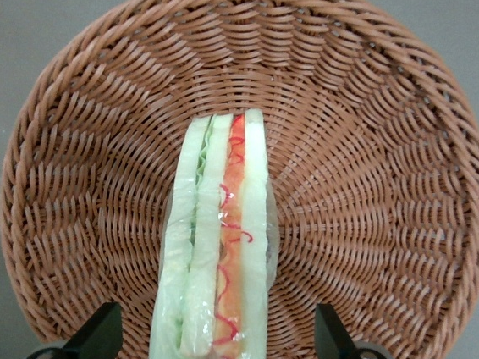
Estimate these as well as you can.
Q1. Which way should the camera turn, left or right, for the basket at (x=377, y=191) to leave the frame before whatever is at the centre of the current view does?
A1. left

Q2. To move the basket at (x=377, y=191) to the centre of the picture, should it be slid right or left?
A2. left

